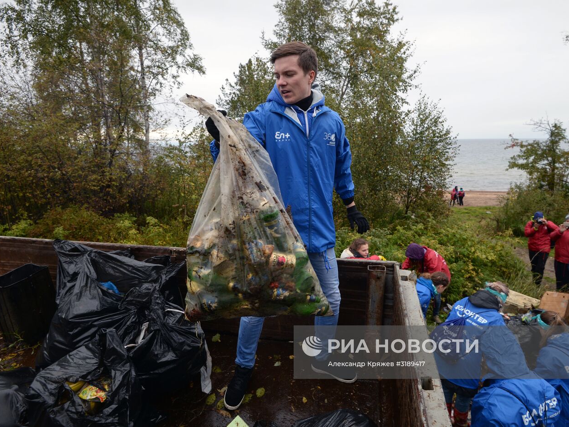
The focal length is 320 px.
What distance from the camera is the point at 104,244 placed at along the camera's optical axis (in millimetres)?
2974

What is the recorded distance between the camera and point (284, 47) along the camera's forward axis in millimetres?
1777

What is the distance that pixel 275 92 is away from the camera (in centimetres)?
185

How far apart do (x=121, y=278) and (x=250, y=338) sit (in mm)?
1263

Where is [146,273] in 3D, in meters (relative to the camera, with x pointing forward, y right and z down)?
(2.53, -1.08, 0.47)

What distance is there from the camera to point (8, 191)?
5.97 metres

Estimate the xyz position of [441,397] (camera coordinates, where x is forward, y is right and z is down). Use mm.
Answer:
(1170, 585, 683)

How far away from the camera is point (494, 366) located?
2270mm

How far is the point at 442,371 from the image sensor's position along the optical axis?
2535 millimetres

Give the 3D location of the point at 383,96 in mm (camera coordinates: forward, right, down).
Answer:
(8161, 2557, -3015)

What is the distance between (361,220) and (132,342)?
1.65m

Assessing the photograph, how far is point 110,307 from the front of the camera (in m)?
2.23

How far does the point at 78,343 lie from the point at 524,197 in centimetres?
1253

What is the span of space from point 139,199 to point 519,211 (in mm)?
11347

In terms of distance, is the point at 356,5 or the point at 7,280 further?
the point at 356,5

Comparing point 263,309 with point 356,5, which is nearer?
point 263,309

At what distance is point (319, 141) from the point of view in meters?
1.82

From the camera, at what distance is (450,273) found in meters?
4.85

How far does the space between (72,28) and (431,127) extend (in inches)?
400

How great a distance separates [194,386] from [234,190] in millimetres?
1538

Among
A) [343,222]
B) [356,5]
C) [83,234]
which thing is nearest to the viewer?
[83,234]

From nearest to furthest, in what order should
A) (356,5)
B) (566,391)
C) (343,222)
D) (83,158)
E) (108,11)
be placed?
(566,391)
(83,158)
(343,222)
(108,11)
(356,5)

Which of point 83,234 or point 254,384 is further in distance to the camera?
point 83,234
